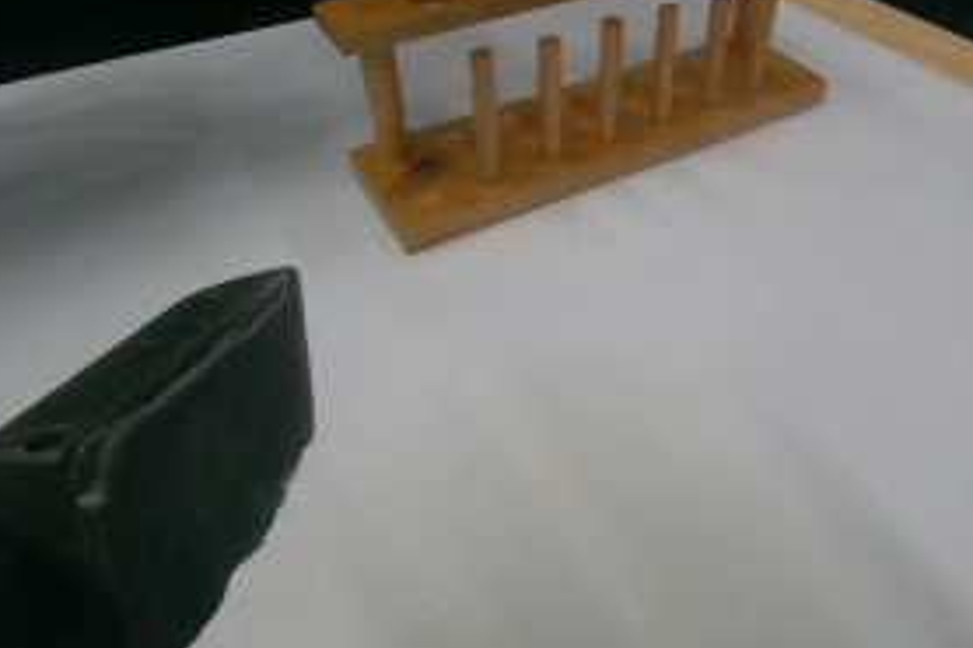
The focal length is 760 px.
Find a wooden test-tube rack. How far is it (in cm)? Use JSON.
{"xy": [456, 176], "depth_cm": 33.3}
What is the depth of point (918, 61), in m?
0.456
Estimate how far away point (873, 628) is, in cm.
20.1
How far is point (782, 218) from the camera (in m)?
0.337
